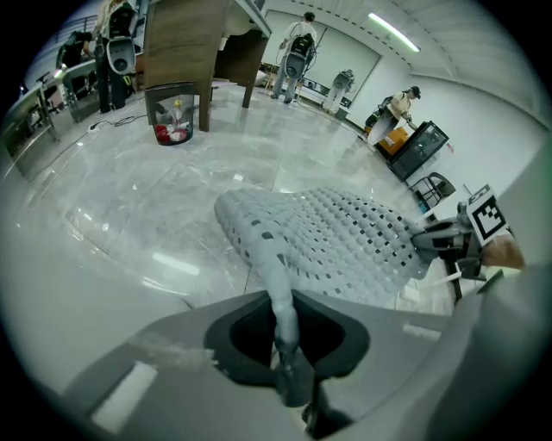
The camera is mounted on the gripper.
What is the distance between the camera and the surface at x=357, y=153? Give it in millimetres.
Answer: 1240 millimetres
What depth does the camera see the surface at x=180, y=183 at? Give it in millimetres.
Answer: 371 millimetres
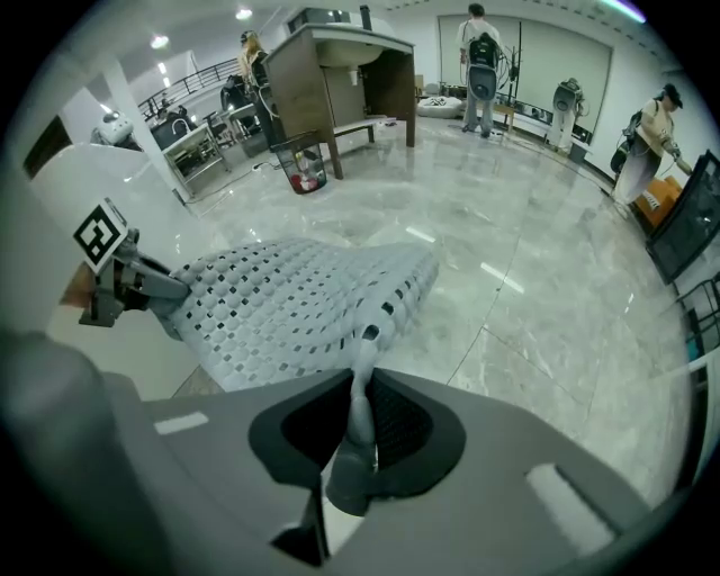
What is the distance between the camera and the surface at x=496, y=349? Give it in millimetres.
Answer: 290 millimetres
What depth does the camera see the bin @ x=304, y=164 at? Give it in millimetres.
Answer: 678 millimetres
